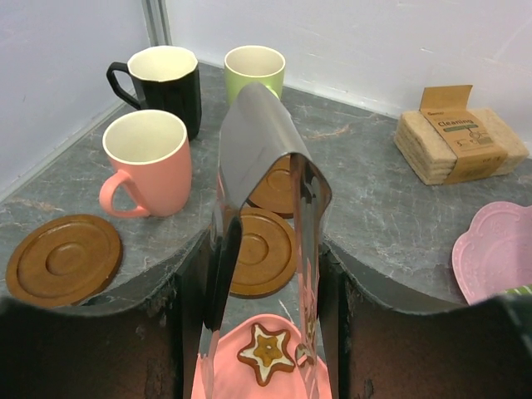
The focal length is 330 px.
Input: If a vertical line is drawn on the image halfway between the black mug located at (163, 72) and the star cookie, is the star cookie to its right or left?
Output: Right
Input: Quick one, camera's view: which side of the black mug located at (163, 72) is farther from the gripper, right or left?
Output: Left
